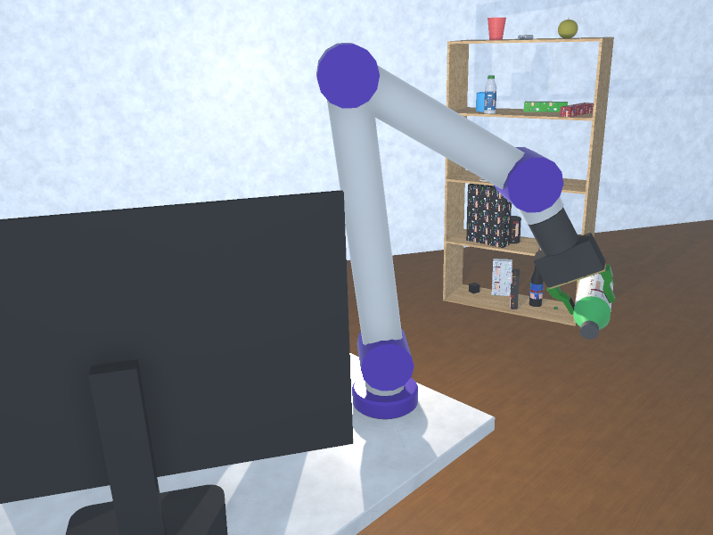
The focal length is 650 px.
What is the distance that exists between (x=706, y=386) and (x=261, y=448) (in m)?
2.11

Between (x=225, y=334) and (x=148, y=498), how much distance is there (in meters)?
0.24

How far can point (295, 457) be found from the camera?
1.07 m

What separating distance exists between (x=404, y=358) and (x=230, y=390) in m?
0.37

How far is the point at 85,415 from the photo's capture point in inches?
32.37

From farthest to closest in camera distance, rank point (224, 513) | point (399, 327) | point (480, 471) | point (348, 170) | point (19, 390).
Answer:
point (480, 471) > point (399, 327) > point (348, 170) > point (224, 513) > point (19, 390)

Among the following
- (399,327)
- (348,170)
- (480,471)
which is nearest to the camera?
(348,170)

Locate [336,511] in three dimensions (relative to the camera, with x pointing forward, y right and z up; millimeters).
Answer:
(949, -29, -355)

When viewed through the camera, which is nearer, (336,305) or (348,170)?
(336,305)

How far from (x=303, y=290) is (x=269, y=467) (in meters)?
0.37

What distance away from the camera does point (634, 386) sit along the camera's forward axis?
8.027ft

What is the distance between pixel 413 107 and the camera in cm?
101.3

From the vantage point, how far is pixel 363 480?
1.01 meters

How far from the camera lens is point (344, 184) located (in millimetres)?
1053

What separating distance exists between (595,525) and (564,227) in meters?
1.06

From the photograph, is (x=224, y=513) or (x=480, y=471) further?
(x=480, y=471)

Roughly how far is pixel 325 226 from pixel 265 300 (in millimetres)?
122

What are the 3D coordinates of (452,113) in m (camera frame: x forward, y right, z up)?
(1.040, 0.153, 0.245)

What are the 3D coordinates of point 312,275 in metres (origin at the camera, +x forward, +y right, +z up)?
(0.833, -0.056, -0.011)

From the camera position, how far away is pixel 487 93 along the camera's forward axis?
284.5 centimetres

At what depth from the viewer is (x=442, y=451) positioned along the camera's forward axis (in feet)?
3.53

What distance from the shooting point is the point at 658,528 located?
5.780 ft

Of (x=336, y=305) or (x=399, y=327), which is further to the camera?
(x=399, y=327)
